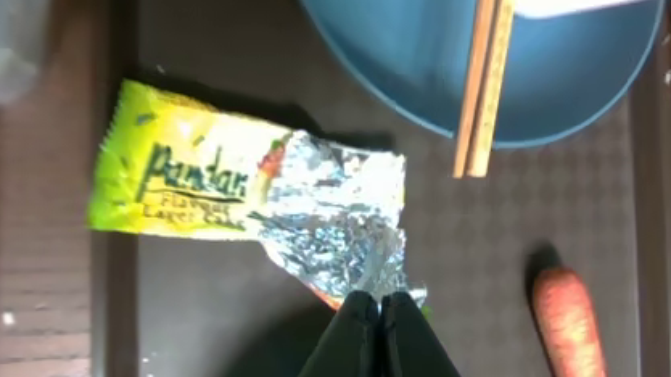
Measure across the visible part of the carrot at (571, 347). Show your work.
Real size ≈ 2.6 cm
Endpoints: (549, 354), (599, 339)
Size in the image = √((599 − 549)² + (354 − 339)²) = 52 px
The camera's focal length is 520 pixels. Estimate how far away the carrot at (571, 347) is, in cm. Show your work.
Depth = focal length × real size / size in the image = 520 × 2.6 / 52 = 26.0 cm
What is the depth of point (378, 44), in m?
0.251
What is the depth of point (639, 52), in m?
0.256
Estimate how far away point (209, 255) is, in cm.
22.0
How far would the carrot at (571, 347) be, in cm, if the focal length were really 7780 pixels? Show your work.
Depth = focal length × real size / size in the image = 7780 × 2.6 / 52 = 389.0 cm
